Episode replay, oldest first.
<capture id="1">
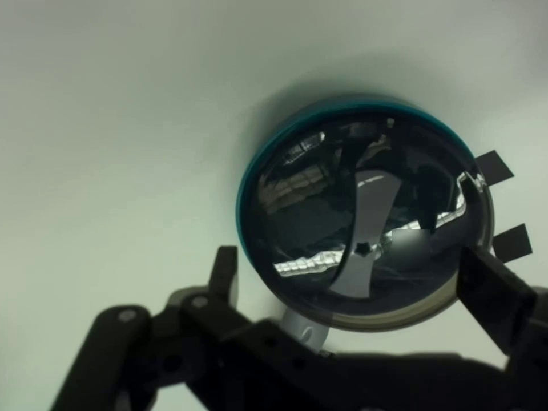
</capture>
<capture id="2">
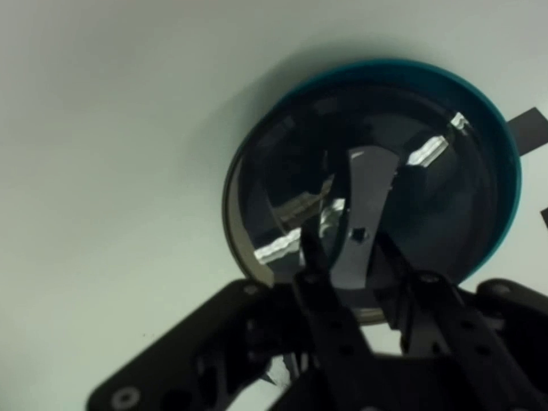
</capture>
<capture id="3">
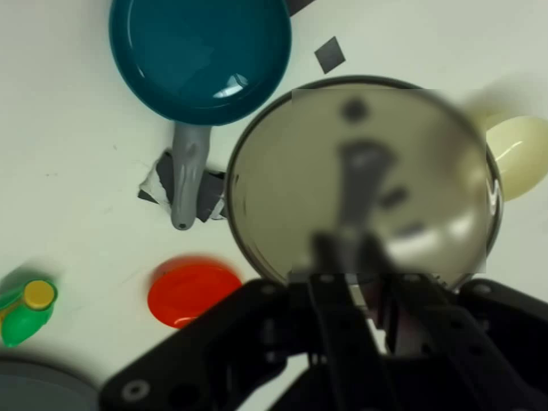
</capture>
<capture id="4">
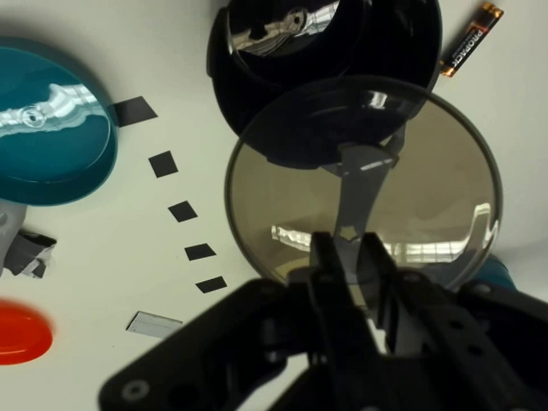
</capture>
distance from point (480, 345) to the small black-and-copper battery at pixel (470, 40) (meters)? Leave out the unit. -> 0.247
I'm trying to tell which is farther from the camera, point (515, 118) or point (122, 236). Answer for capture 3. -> point (122, 236)
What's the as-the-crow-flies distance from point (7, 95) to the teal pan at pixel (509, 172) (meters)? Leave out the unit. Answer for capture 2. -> 0.228
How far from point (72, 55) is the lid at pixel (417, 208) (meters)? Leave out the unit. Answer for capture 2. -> 0.161
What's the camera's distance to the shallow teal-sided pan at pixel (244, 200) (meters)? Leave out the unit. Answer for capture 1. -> 0.190
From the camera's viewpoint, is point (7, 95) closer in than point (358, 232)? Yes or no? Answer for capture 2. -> no
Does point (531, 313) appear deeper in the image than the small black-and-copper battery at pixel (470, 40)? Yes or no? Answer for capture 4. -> no
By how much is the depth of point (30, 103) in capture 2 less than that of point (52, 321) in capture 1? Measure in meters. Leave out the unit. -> 0.078
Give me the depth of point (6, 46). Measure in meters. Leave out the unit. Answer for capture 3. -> 0.271
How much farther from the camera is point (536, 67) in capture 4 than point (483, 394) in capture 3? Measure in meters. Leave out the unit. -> 0.238
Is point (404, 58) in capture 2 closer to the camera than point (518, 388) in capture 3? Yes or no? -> no
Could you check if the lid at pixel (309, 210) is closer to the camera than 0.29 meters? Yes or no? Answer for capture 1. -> yes
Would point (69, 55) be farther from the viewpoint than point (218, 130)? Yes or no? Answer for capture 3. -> no
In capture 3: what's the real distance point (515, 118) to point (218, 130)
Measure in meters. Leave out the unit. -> 0.228
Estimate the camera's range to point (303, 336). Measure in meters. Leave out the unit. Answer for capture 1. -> 0.240
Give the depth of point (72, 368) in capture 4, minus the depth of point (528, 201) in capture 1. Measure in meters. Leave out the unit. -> 0.266
